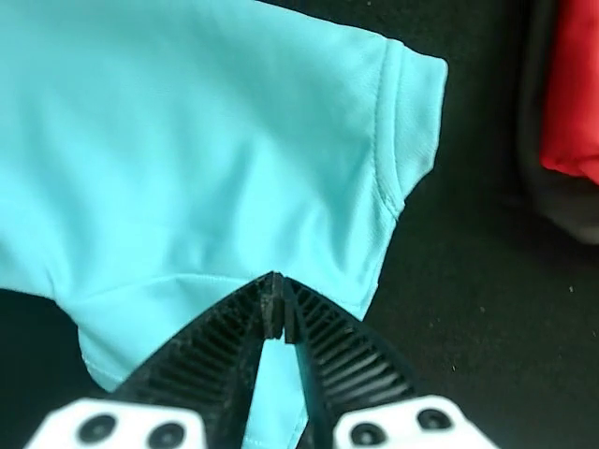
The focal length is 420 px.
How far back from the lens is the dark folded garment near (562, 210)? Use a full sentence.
The dark folded garment near (562, 210) appears at a camera distance of 195 millimetres.

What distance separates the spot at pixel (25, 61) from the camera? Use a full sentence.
The spot at pixel (25, 61) is at a depth of 179 millimetres.

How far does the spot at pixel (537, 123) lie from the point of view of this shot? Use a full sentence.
The distance between the lens and the spot at pixel (537, 123) is 194 millimetres.

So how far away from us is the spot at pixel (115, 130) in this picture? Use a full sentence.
The spot at pixel (115, 130) appears at a camera distance of 186 millimetres.

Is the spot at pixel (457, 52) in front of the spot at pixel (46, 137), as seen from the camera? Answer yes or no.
no

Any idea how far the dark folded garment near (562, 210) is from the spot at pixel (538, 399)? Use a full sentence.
Measured in 3D, the distance from the dark folded garment near (562, 210) to the spot at pixel (538, 399) is 117 millimetres.

